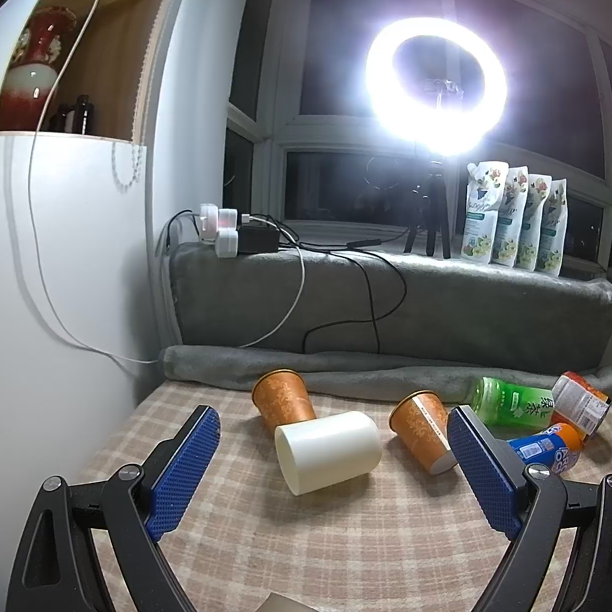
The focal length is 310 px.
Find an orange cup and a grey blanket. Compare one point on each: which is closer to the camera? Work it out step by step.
Orange cup: at (279, 396), depth ≈ 34.7 cm
Grey blanket: at (357, 375), depth ≈ 44.5 cm
Compare the depths: 34.7 < 44.5
Answer: orange cup
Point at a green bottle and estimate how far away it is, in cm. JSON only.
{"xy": [498, 402], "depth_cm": 35.7}
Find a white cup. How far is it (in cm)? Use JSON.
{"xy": [324, 452], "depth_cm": 26.6}
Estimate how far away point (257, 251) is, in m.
0.449
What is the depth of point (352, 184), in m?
1.127
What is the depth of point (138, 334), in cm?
45.2
